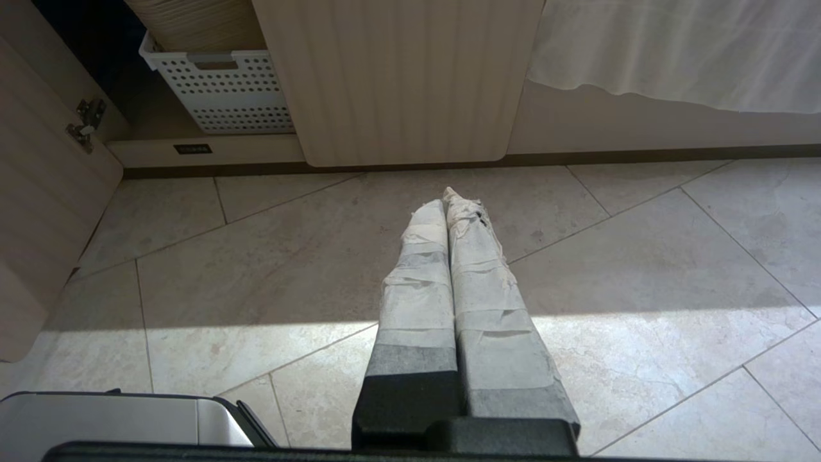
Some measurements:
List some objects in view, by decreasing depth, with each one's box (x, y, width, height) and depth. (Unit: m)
1. white plastic basket: [139, 33, 155, 101]; 0.800 m
2. wooden cabinet door: [0, 37, 122, 324]; 0.721 m
3. wooden cabinet door: [253, 0, 290, 167]; 0.699 m
4. white curtain: [528, 0, 293, 113]; 0.677 m

